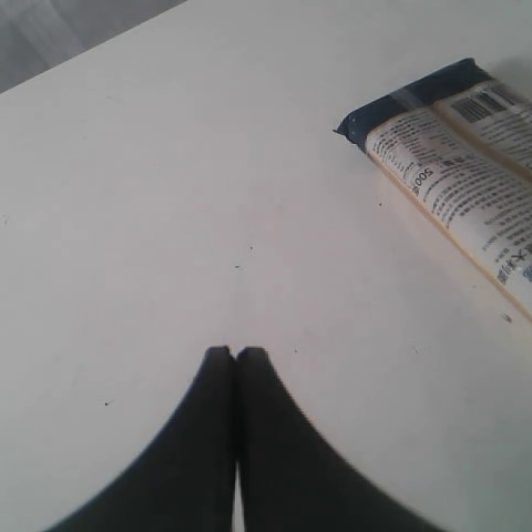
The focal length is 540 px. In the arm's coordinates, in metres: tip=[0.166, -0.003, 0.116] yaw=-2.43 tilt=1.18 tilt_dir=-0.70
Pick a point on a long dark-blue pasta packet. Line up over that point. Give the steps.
Long dark-blue pasta packet: pixel (484, 188)
Where the gripper would land: below the image
Offset right in the image ≈ 0.089 m
Offset up in the image ≈ 0.132 m
Image right, in the arm's axes = (cos(yaw), sin(yaw)) = (cos(-2.43), sin(-2.43)) = (-0.757, -0.653)
Image up, in the arm's axes = (-sin(yaw), cos(yaw)) = (0.653, -0.757)
Move = offset right * image right + offset up * image up = 0.089 * (-0.757, -0.653) + 0.132 * (0.653, -0.757) = (0.019, -0.158) m
New position = tip + move = (0.166, -0.003) + (0.019, -0.158) = (0.185, -0.161) m
Length of the move = sqrt(0.019^2 + (-0.158)^2) = 0.159 m
Lined up before the move (within 0.02 m)? 0.159 >= 0.02, so no
